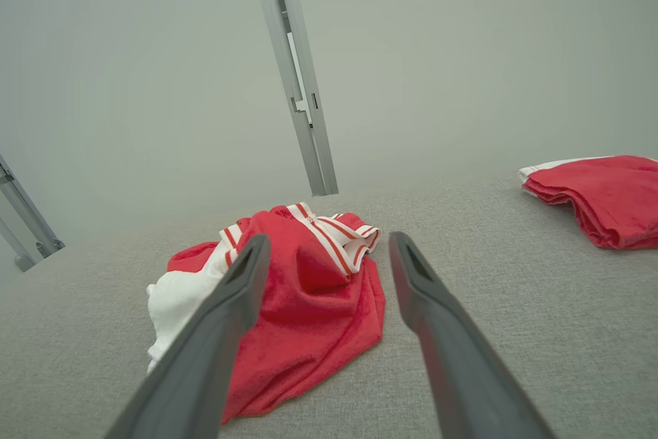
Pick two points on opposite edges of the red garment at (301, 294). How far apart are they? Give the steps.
Actual size ≈ 14.1 cm
Endpoints: (299, 203), (304, 391)
Apparent size = √((304 - 299)² + (391 - 203)²) = 188 px
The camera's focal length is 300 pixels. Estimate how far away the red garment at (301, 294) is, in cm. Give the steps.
Distance = focal length × actual size / apparent size = 300 × 14.1 / 188 = 22.5 cm
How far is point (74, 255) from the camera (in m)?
0.538
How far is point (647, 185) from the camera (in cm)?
26.8
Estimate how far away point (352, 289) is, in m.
0.244
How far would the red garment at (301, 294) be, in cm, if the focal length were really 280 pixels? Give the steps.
Distance = focal length × actual size / apparent size = 280 × 14.1 / 188 = 21.0 cm
